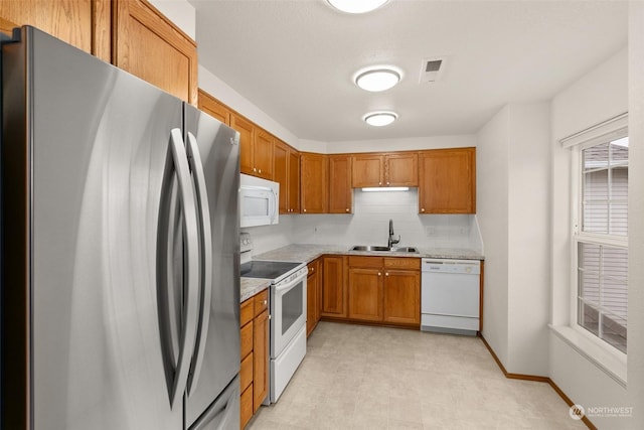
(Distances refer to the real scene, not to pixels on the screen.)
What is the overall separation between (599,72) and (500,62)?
0.67 m

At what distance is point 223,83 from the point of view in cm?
243

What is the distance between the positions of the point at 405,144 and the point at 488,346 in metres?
2.65

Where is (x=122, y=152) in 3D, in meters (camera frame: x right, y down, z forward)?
(-0.51, -0.16, 0.77)

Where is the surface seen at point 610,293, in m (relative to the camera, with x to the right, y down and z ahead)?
(2.05, 0.56, 2.14)

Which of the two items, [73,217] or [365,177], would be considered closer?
[73,217]

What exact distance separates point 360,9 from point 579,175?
231 cm

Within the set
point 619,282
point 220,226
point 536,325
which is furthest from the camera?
point 536,325

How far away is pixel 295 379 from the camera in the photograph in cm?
263

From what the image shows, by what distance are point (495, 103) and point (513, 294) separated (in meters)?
1.77

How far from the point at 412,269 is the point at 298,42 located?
2890 mm

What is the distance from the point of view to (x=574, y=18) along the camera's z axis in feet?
5.24

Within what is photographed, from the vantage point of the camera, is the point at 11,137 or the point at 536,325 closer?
the point at 11,137

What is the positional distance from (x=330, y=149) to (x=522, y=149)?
2.45 meters

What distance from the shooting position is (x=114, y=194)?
75 cm

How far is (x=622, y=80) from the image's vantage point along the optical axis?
186 cm

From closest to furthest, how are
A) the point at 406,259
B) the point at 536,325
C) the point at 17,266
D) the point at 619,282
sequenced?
1. the point at 17,266
2. the point at 619,282
3. the point at 536,325
4. the point at 406,259

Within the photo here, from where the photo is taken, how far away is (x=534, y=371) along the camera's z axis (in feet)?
8.82

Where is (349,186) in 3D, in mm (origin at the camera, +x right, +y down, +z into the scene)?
(395, -402, 4309)

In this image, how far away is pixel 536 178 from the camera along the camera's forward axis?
8.84 ft

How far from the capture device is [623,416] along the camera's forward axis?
1757 millimetres

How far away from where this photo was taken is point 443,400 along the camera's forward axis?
92.9 inches
